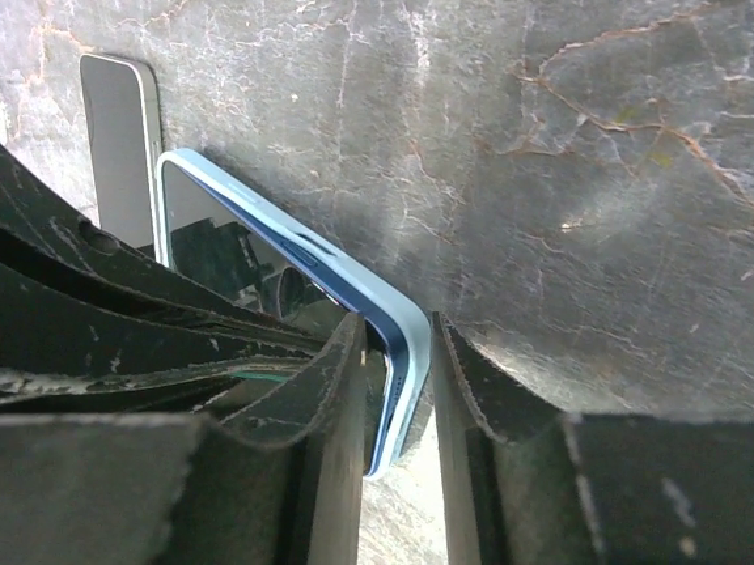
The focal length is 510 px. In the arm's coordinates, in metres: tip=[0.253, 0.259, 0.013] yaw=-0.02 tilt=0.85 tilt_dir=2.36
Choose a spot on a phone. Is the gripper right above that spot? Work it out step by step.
Phone: pixel (224, 237)
Going straight down, the gripper lands at: (404, 323)
Error right in the image: about -0.095 m
Error up in the image: about 0.008 m
Image right, in the arm's axes = (cos(yaw), sin(yaw)) = (cos(-0.02), sin(-0.02)) = (1.000, -0.020)
Image up, in the arm's axes = (-sin(yaw), cos(yaw)) = (0.020, 1.000)
Move = error right * image right + error up * image up = -0.095 * (1.000, -0.020) + 0.008 * (0.020, 1.000) = (-0.095, 0.010) m
Target = tip + move = (0.253, 0.259) + (-0.095, 0.010) = (0.158, 0.269) m
Distance to move = sqrt((-0.095)^2 + 0.010^2) = 0.096 m
Lined up (within 0.02 m)? 0.096 >= 0.02, so no
